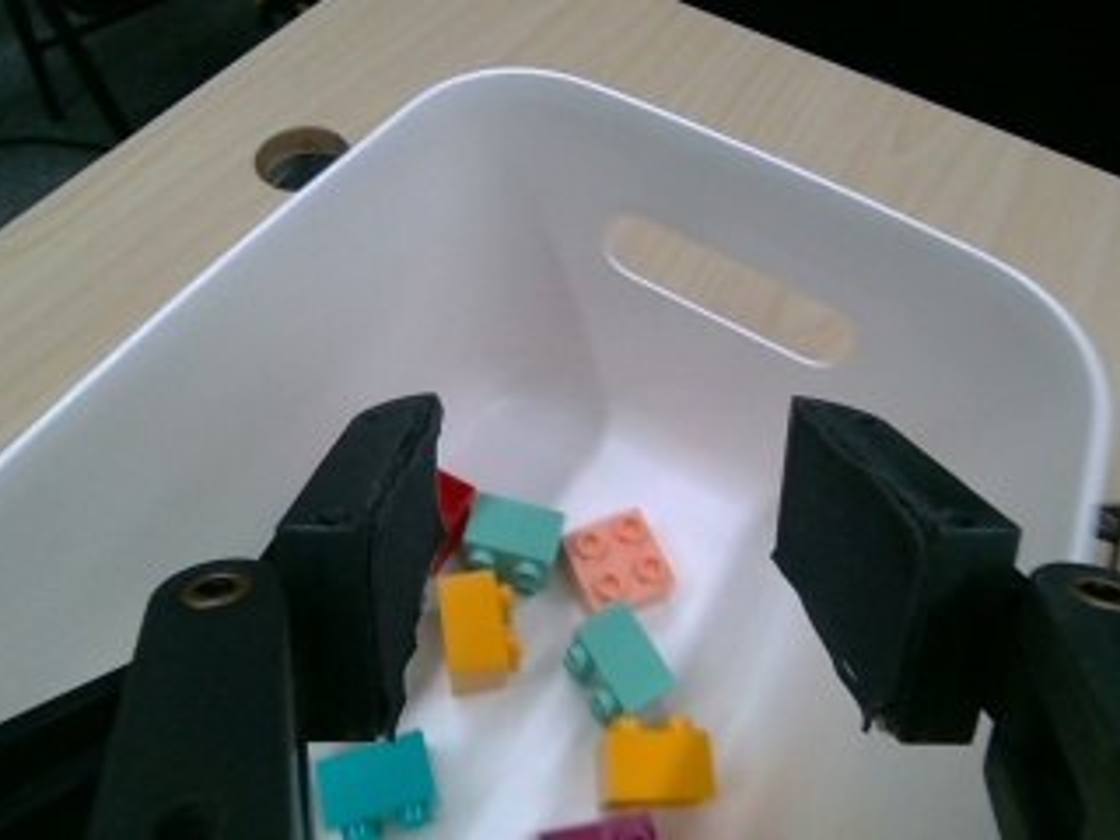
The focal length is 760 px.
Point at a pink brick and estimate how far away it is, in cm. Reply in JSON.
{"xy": [617, 561], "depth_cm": 26.9}
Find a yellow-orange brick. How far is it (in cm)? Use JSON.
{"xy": [481, 624], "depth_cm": 24.0}
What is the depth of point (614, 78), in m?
0.444
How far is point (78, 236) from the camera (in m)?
0.360
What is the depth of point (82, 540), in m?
0.165
